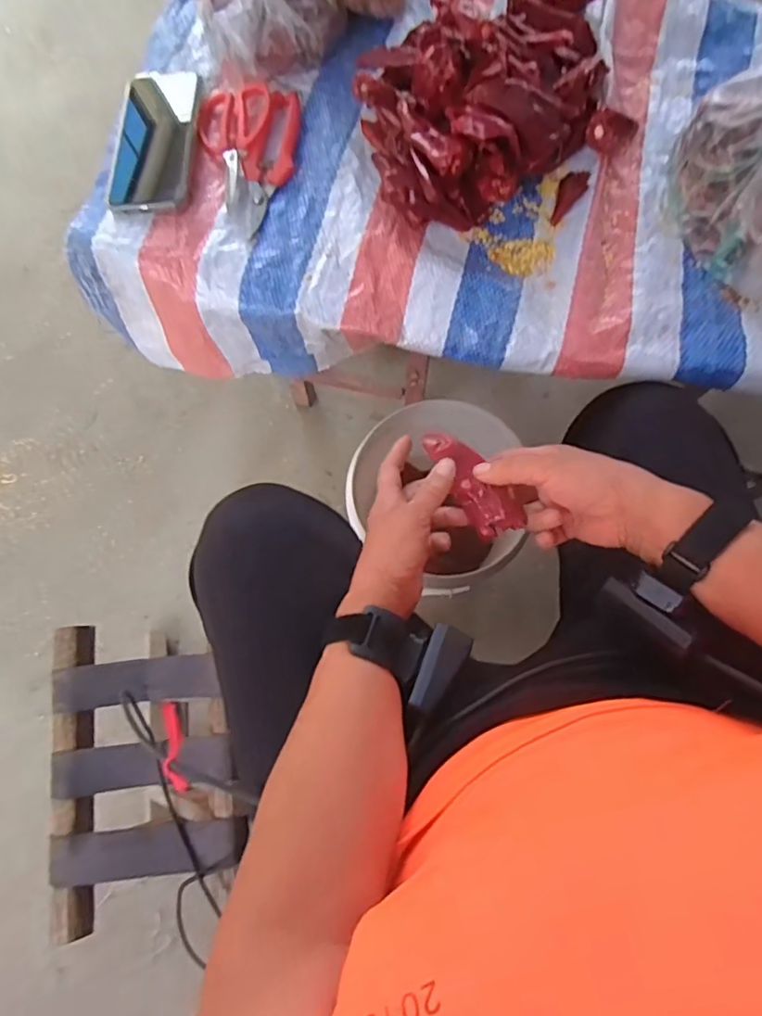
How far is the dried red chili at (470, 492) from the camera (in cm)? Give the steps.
Endpoints: (430, 434), (511, 530)
Physical span ≈ 10.2 cm
Span in pixels = √((511 - 430)² + (530 - 434)²) = 126 px
Focal length ≈ 570 px
Depth = focal length × physical span / span in pixels = 570 × 10.2 / 126 = 46.1 cm
